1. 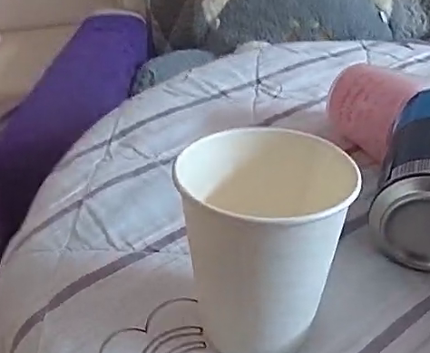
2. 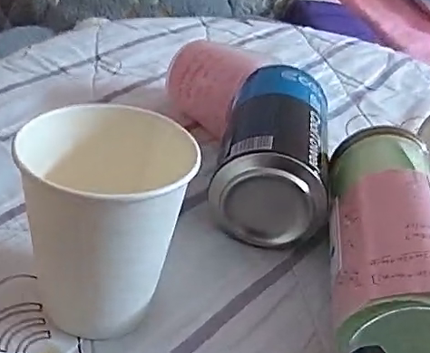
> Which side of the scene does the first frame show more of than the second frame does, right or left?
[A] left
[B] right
A
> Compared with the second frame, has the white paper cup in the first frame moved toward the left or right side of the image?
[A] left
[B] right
B
